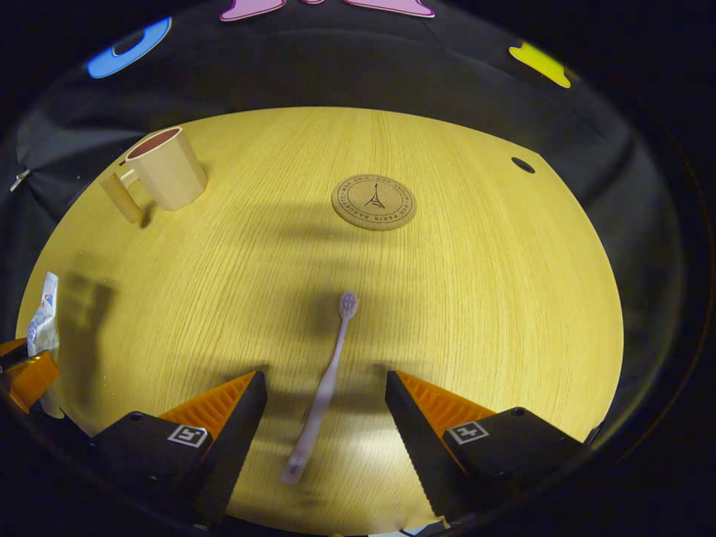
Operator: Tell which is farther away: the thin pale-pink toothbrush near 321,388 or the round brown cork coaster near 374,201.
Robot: The round brown cork coaster.
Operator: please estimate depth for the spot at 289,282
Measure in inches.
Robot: About 7.8 in.
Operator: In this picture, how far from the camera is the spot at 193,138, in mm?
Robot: About 337 mm.
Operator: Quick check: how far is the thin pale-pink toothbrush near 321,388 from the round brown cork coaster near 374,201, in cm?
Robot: About 21.2 cm.
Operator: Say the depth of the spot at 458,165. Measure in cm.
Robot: About 31.9 cm.
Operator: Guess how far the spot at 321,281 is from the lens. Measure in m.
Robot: About 0.201 m.
